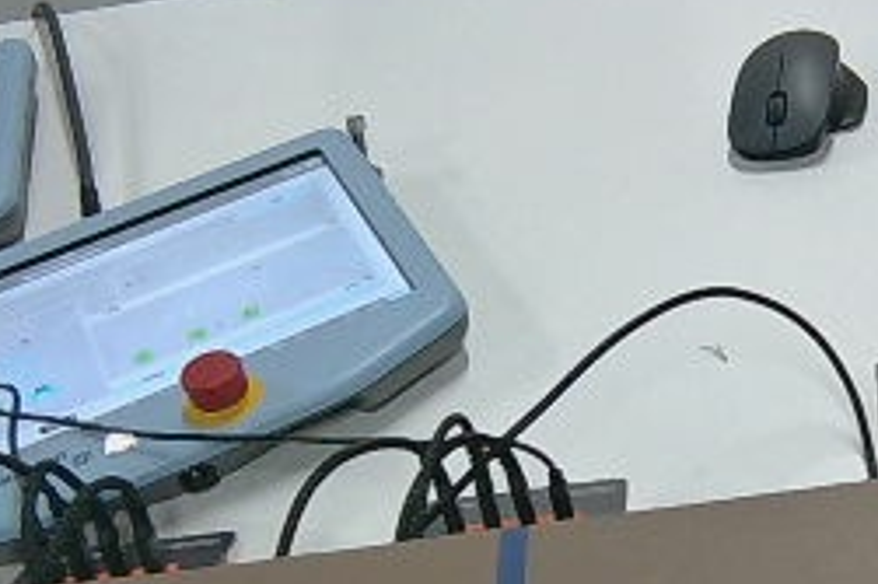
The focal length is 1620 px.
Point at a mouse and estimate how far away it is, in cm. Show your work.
Pixel: (802, 89)
Endpoints: (730, 138), (840, 64)
Size in the image = √((840 − 730)² + (138 − 64)²) = 133 px
True size ≈ 7.4 cm
Distance = focal length × true size ÷ size in the image = 1620 × 7.4 ÷ 133 = 90.1 cm
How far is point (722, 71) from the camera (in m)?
0.96
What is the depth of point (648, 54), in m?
0.99
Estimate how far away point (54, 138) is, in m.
1.01
